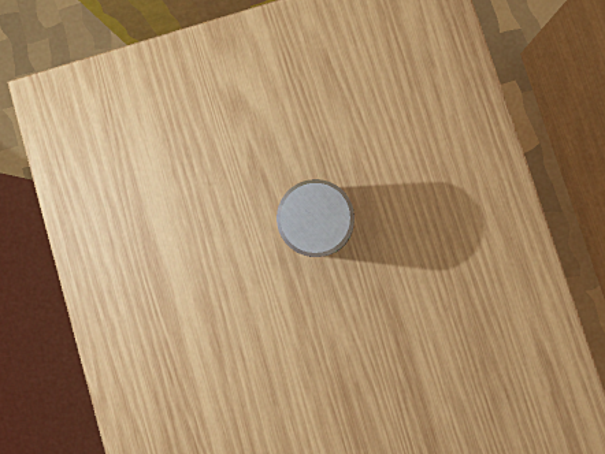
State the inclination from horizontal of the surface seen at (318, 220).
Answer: Around 0°
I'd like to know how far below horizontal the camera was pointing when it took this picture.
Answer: Around 86°
